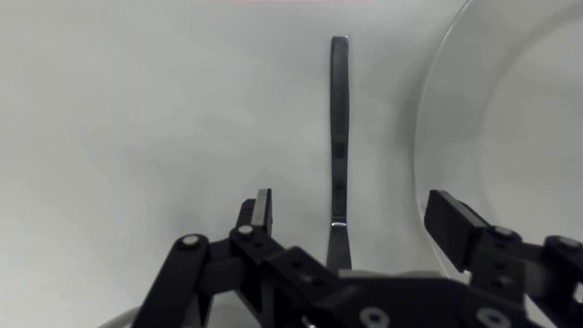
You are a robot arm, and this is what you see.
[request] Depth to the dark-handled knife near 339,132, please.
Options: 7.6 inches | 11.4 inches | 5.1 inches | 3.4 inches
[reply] 7.6 inches
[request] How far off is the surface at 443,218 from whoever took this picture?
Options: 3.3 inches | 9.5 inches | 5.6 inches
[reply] 5.6 inches
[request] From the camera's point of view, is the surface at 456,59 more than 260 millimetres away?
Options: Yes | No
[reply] No
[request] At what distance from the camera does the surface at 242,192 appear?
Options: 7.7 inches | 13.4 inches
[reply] 7.7 inches
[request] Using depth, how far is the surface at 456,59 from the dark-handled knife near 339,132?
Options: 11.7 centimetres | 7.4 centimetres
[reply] 7.4 centimetres
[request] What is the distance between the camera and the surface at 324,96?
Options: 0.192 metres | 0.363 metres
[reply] 0.192 metres
